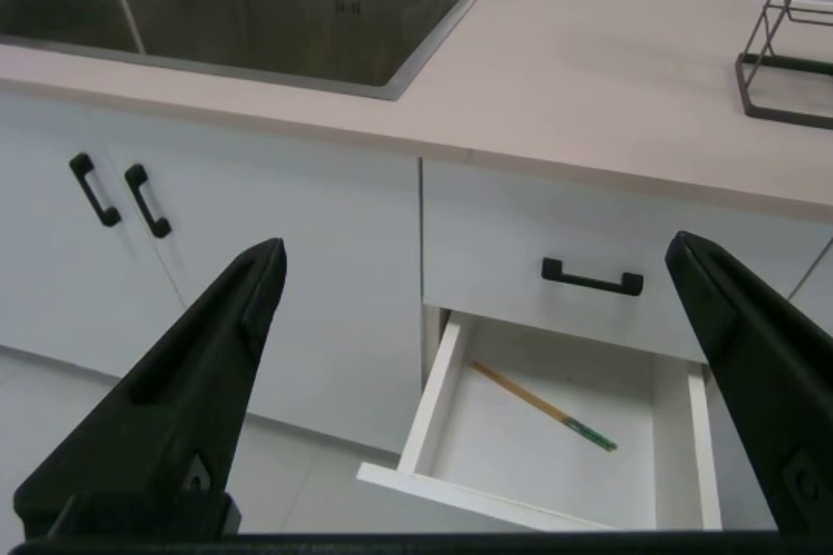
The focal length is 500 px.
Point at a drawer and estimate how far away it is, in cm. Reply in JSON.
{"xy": [499, 463], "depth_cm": 67.6}
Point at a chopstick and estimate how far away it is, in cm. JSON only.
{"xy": [574, 424], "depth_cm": 71.0}
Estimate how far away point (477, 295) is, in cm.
59.5
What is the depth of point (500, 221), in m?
0.515
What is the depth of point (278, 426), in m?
1.037
